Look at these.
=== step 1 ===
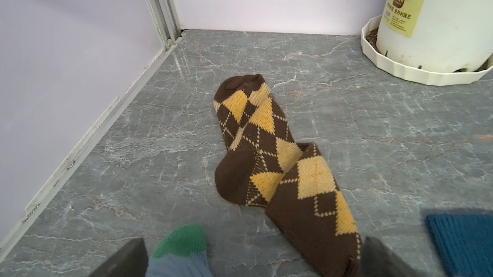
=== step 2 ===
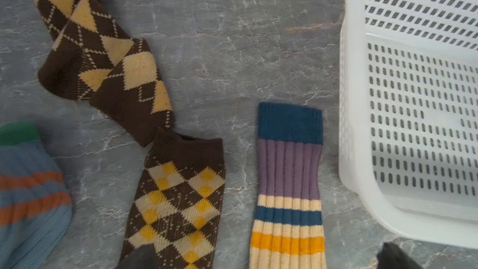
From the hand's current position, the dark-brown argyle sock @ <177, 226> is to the left.
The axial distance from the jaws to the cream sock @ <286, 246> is 8.8 cm.
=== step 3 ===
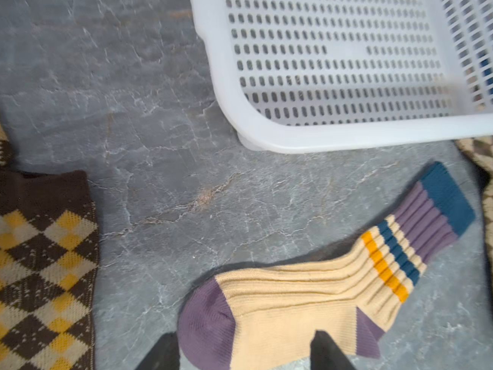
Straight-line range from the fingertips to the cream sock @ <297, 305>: 14.0 cm.
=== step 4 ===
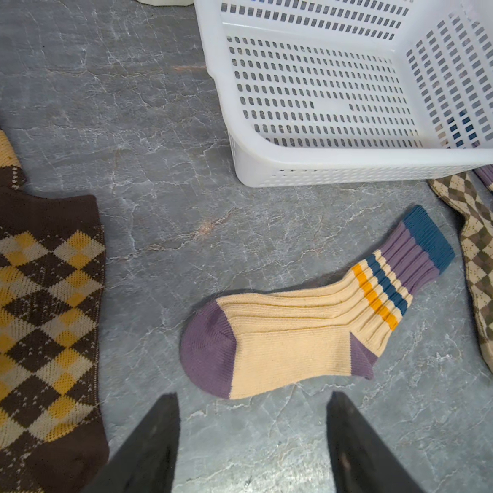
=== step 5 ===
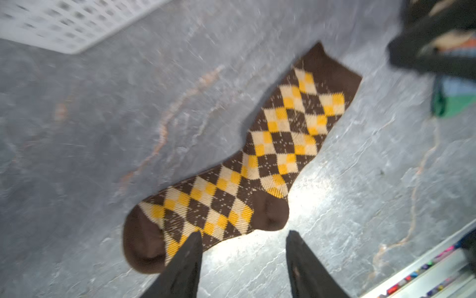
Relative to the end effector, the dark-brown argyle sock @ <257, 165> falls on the right.
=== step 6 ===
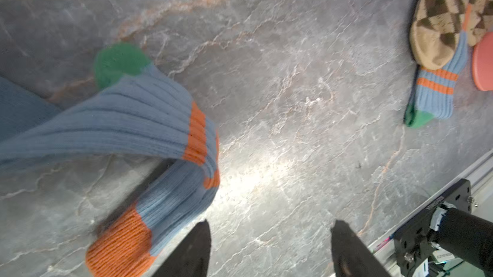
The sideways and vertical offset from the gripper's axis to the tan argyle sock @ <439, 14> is 22.5 cm to the right and 8.5 cm up.
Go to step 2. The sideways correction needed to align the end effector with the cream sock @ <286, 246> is 2.3 cm to the right.
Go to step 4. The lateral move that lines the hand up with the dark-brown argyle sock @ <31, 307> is 14.8 cm to the left.
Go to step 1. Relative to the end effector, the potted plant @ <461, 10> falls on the right.
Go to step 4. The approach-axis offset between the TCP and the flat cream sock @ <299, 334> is 13.4 cm.
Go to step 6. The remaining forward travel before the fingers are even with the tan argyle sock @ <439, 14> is 22.8 cm.
